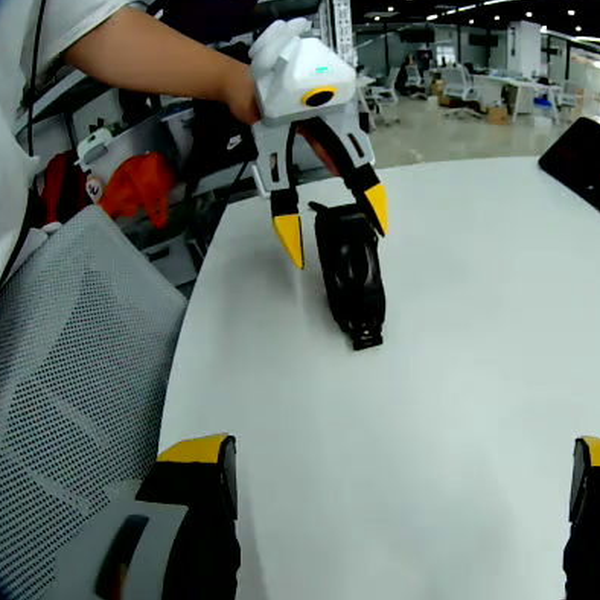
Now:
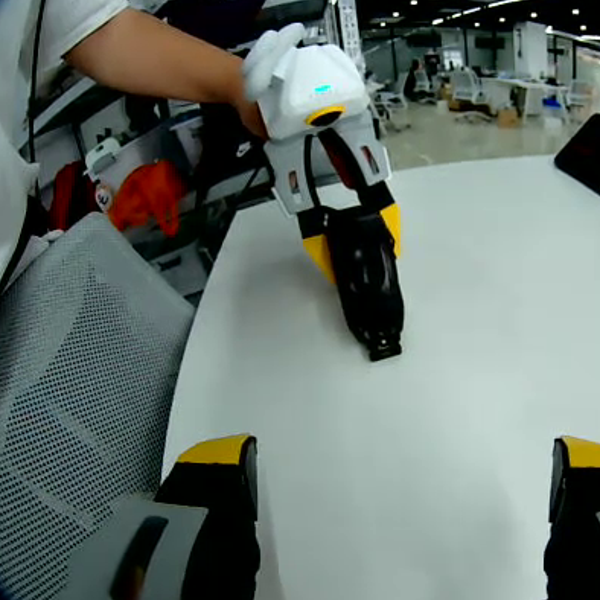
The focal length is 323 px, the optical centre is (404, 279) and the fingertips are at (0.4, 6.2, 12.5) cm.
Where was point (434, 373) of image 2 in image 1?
[414, 366]
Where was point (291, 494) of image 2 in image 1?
[276, 481]
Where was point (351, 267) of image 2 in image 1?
[336, 261]
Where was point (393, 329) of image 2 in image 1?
[375, 321]
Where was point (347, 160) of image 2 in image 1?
[334, 149]
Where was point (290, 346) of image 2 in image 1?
[277, 337]
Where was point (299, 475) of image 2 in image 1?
[284, 463]
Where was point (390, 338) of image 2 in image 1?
[372, 329]
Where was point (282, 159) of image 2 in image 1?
[269, 142]
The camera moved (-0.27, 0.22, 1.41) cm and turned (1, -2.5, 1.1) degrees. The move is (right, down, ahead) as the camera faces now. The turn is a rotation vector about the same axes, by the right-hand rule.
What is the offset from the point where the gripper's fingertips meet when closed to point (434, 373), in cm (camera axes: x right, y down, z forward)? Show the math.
In image 1: (414, 366)
Lens distortion: small
Corrected for the turn = (414, 366) rotated by (-1, 2.5, -1.1) degrees = (430, 372)
Shift in x = 430 - 434 = -4 px, too small to triangulate
Depth ≈ 22.2 cm
Right of the camera ≈ 2.1 cm
Down from the camera ≈ 6.7 cm
Offset = (right, down, depth) - fingertips = (2.1, 6.7, 22.2) - (0.4, 6.2, 12.5) = (1.7, 0.5, 9.7) cm
If I closed now, would that point be between the fingertips? no
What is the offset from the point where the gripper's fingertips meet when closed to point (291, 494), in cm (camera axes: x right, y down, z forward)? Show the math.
In image 1: (276, 481)
Lens distortion: too large to triangulate
Depth ≈ 15.4 cm
Right of the camera ≈ -6.8 cm
Down from the camera ≈ 12.9 cm
Offset = (right, down, depth) - fingertips = (-6.8, 12.9, 15.4) - (0.4, 6.2, 12.5) = (-7.2, 6.7, 2.9) cm
If I closed now, would that point be between the fingertips? no
